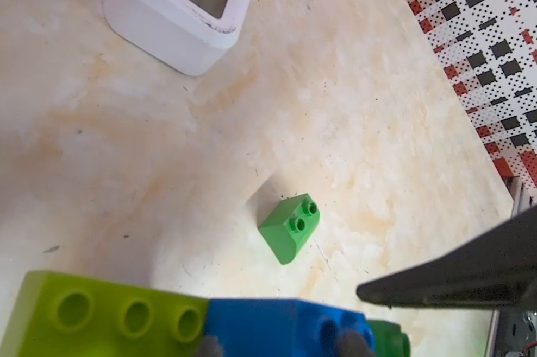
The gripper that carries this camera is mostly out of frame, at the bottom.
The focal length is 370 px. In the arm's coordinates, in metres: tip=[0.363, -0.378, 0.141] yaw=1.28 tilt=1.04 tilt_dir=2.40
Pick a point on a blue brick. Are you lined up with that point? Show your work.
Blue brick: at (277, 335)
Going straight down, the gripper lands at: (276, 354)
Gap right in the picture: about -0.002 m
Gap up in the picture: about 0.005 m
Picture right, in the arm's axes = (cos(yaw), sin(yaw)) = (cos(1.28), sin(1.28)) = (0.287, 0.958)
Picture up, in the arm's axes = (-sin(yaw), cos(yaw)) = (-0.958, 0.287)
Move = gap right * picture right + gap up * picture up = -0.002 * (0.287, 0.958) + 0.005 * (-0.958, 0.287) = (-0.005, 0.000) m
New position = tip + move = (0.363, -0.378) + (-0.005, 0.000) = (0.358, -0.378) m
Length of the move = sqrt((-0.005)^2 + 0.000^2) = 0.005 m
Lined up (within 0.02 m)? 0.005 < 0.02, so yes
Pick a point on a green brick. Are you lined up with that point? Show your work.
Green brick: at (99, 344)
Going straight down, the gripper lands at: (276, 354)
Gap right in the picture: about -0.039 m
Gap up in the picture: about 0.003 m
Picture right, in the arm's axes = (cos(yaw), sin(yaw)) = (cos(1.28), sin(1.28)) = (0.287, 0.958)
Picture up, in the arm's axes = (-sin(yaw), cos(yaw)) = (-0.958, 0.287)
Move = gap right * picture right + gap up * picture up = -0.039 * (0.287, 0.958) + 0.003 * (-0.958, 0.287) = (-0.014, -0.037) m
New position = tip + move = (0.363, -0.378) + (-0.014, -0.037) = (0.349, -0.415) m
Length of the move = sqrt((-0.014)^2 + (-0.037)^2) = 0.040 m
Lined up (within 0.02 m)? 0.040 >= 0.02, so no
